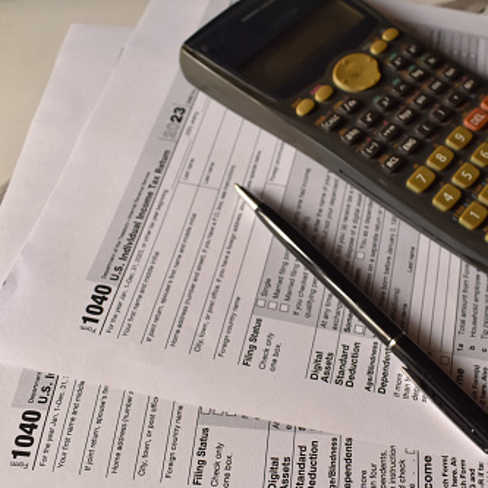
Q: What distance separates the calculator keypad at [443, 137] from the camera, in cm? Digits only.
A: 36
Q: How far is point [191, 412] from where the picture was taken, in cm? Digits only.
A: 32
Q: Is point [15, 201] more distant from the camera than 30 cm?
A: Yes.
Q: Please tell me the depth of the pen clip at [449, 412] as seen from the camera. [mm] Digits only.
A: 313
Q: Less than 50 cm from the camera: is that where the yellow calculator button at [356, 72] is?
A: Yes.
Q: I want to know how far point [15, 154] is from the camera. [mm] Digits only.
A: 379
